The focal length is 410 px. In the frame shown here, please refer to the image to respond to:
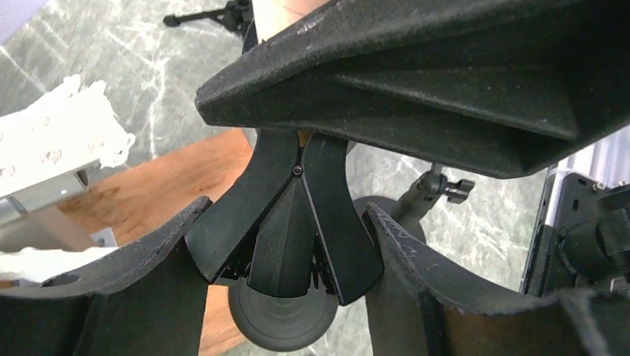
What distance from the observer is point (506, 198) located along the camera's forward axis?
49.5 cm

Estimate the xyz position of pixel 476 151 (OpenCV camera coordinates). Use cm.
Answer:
(3.8, -0.6, 9.5)

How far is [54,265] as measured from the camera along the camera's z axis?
0.214 metres

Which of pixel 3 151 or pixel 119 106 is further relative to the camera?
pixel 119 106

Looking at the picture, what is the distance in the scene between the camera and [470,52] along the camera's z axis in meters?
0.071

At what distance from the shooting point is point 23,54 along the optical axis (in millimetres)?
505

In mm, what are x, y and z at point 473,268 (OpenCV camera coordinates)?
(177, 101, 458)

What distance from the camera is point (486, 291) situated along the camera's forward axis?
0.074 meters

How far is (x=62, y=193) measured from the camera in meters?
0.204

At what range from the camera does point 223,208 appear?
0.109 metres

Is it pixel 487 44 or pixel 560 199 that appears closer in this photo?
pixel 487 44

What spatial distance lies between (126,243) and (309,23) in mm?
410

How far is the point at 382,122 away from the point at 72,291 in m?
0.070

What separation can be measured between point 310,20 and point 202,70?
1.600 feet

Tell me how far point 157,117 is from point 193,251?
42.2cm

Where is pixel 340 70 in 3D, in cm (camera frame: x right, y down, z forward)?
(0.5, -2.0, 7.6)

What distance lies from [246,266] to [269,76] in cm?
6.0

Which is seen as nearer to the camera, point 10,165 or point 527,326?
point 527,326

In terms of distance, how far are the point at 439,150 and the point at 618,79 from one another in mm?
37

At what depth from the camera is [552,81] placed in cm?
7.6

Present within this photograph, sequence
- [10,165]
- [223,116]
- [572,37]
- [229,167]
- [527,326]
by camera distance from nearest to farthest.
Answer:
[527,326], [572,37], [223,116], [10,165], [229,167]

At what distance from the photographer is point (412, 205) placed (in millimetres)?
314

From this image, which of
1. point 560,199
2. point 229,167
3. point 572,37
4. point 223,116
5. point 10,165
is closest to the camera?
point 572,37
